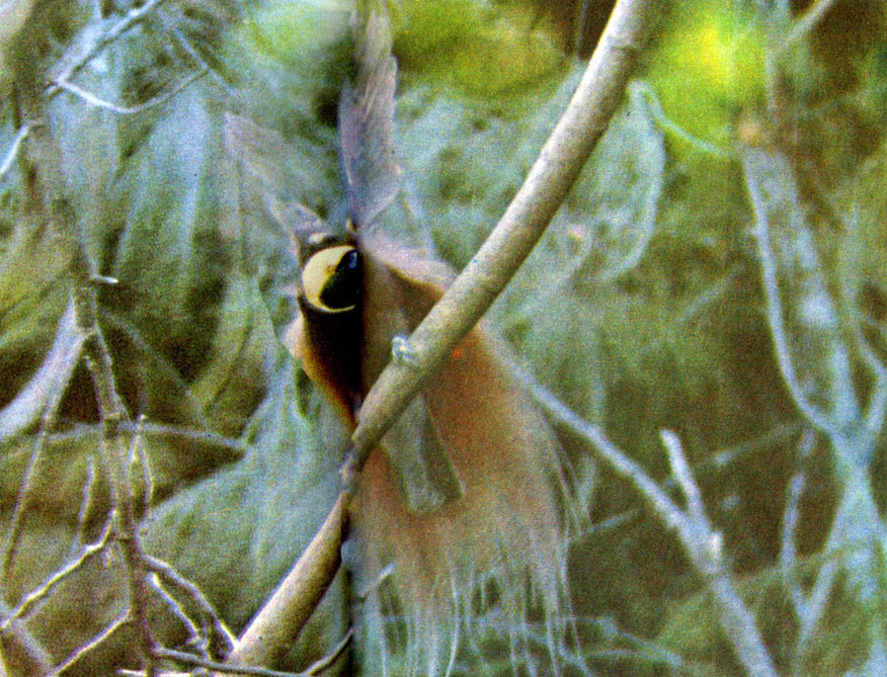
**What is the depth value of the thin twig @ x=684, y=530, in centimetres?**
Roughly 66.7 centimetres.

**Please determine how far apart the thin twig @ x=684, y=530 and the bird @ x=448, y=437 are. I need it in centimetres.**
Roughly 19.6 centimetres.

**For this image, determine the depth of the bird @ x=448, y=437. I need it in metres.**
Roughly 0.783 metres.

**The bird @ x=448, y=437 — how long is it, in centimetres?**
Roughly 48.0 centimetres.

